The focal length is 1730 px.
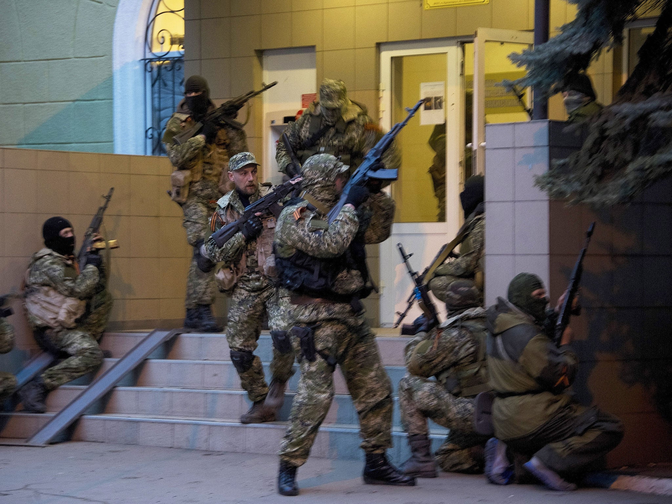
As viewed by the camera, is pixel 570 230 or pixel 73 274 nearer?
pixel 570 230

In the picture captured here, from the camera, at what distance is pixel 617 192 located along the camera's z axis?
29.3 feet

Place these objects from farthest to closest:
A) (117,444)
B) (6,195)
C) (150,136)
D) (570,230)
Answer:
(150,136)
(6,195)
(117,444)
(570,230)

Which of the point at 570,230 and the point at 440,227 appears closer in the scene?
the point at 570,230

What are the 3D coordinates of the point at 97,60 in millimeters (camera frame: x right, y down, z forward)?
(-3127, -2508, 22609)

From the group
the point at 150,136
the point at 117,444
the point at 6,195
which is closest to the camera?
the point at 117,444

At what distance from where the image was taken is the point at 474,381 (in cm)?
1102

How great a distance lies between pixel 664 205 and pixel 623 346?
0.99 meters

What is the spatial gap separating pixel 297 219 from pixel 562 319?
5.58 ft

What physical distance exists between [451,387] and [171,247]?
330 inches

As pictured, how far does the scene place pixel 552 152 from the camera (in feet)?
35.8

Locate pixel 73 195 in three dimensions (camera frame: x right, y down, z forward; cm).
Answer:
(-268, -58, 1767)

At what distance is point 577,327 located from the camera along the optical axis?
1092 cm

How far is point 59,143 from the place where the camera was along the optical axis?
2294cm

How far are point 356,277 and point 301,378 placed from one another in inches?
29.2

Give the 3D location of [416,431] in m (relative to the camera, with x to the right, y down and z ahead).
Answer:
(0.51, 1.13, 10.92)

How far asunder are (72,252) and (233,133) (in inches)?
75.3

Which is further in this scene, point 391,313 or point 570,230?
point 391,313

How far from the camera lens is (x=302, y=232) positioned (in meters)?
10.3

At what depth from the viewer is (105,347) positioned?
17062mm

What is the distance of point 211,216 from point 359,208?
19.7ft

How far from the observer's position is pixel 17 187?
16937mm

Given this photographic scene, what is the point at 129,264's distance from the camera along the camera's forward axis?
60.2ft
